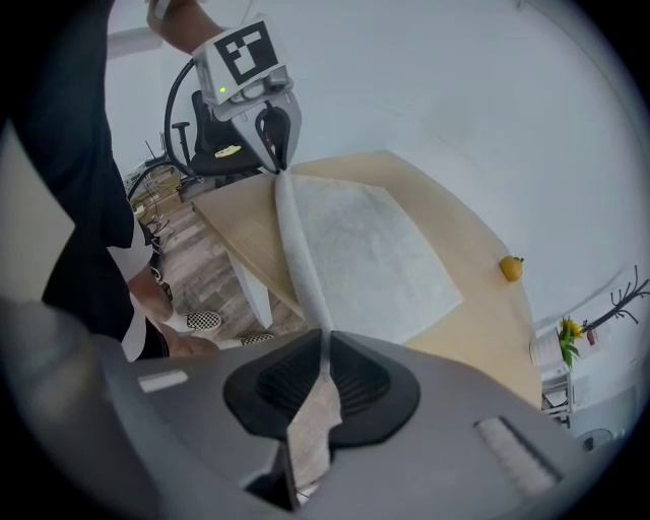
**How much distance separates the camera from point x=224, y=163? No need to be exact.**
80 cm

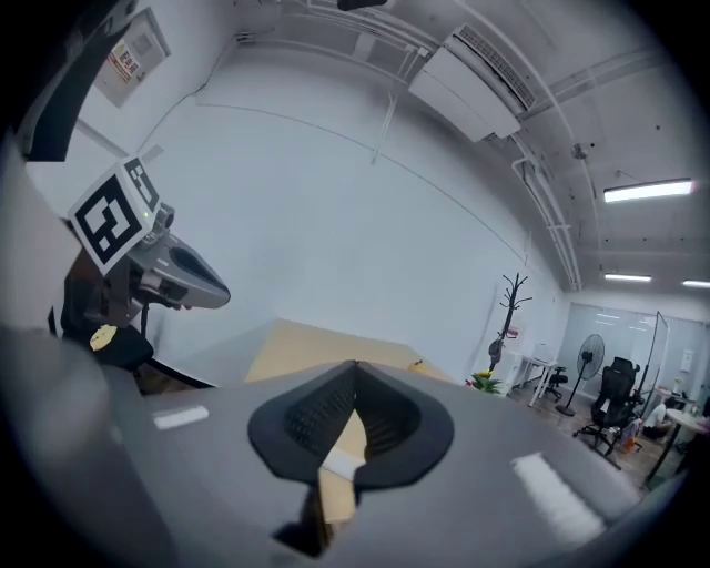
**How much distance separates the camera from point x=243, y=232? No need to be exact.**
91 cm

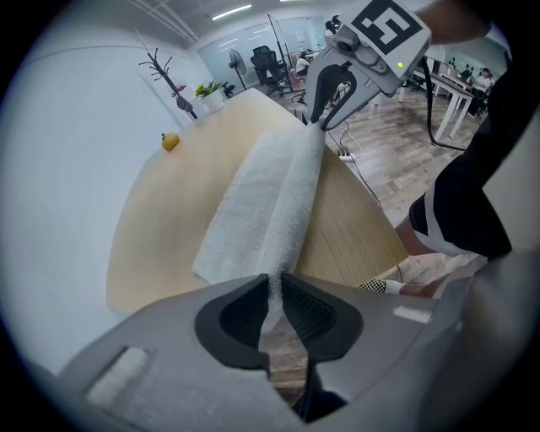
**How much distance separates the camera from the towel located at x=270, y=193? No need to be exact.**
18 cm

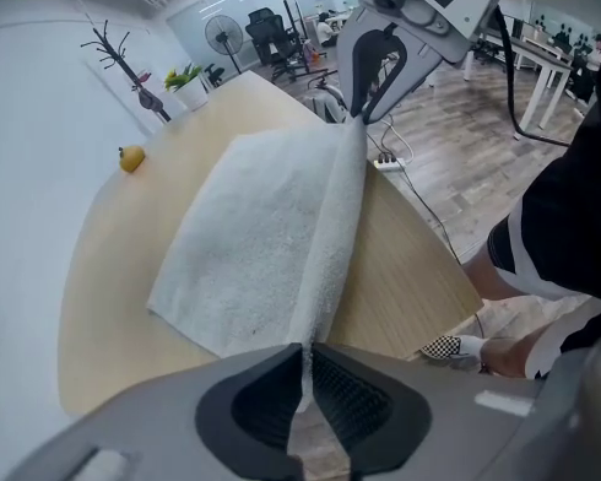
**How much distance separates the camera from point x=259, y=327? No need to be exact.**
14 cm

